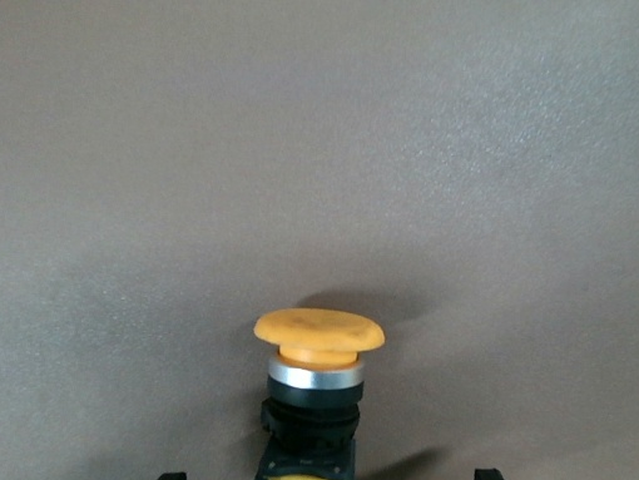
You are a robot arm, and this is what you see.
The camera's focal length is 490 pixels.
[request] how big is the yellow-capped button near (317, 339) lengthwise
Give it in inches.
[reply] 1.4
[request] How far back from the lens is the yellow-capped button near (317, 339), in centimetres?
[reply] 14.0
